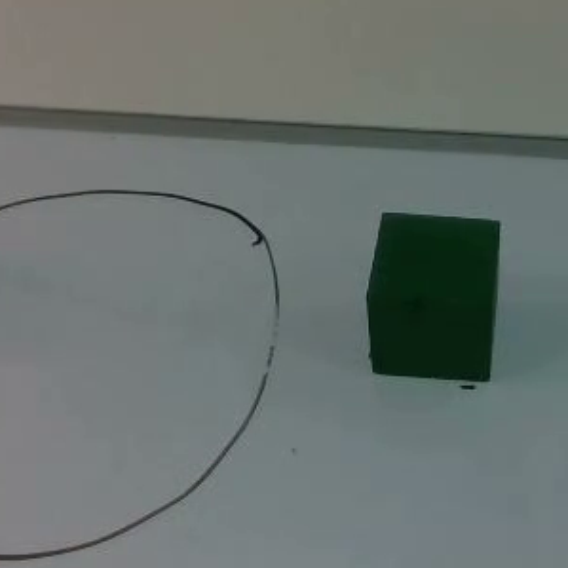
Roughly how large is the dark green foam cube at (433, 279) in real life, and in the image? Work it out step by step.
Actual size ≈ 6.7 cm
Opposite edges: (426, 377), (438, 218)
Apparent size = √((438 - 426)² + (377 - 218)²) = 159 px
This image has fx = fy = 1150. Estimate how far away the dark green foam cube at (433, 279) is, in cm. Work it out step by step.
Distance = focal length × actual size / apparent size = 1150 × 6.7 / 159 = 48.5 cm
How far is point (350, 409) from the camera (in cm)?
47.9
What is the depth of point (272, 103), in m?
0.624
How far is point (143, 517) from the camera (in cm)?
44.5
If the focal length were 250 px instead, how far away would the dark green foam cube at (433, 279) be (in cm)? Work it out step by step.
Distance = focal length × actual size / apparent size = 250 × 6.7 / 159 = 10.5 cm
